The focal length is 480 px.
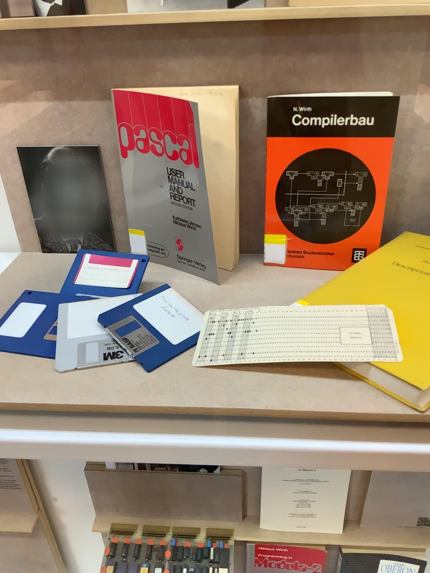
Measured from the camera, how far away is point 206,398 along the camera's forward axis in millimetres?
416

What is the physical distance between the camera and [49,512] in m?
1.12

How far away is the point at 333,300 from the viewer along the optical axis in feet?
1.63

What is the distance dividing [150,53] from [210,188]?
0.17 m

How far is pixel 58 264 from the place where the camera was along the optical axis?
2.13 feet

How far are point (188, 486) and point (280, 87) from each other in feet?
2.57

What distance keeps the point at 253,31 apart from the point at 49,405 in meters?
0.44

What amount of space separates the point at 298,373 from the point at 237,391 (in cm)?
6

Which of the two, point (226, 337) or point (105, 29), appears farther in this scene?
point (105, 29)

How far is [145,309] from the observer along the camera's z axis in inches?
20.0

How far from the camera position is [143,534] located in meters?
1.00

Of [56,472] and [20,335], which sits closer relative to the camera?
[20,335]

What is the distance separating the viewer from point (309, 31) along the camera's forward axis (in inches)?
20.6

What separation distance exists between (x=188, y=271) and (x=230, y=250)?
61 millimetres

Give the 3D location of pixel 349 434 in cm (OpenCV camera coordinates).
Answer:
(12, 14, 42)

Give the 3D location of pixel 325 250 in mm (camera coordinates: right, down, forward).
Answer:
(142, -38, 612)

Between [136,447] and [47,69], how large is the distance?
44cm

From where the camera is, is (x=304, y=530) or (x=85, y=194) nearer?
(x=85, y=194)

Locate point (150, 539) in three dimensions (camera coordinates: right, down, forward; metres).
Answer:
(-0.13, 0.54, 0.99)

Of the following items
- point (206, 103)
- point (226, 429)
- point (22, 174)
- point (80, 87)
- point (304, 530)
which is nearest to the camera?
point (226, 429)

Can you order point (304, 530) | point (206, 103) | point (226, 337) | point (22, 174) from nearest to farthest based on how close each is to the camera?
1. point (226, 337)
2. point (206, 103)
3. point (22, 174)
4. point (304, 530)

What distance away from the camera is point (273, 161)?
585 millimetres

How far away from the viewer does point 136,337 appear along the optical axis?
0.47 metres
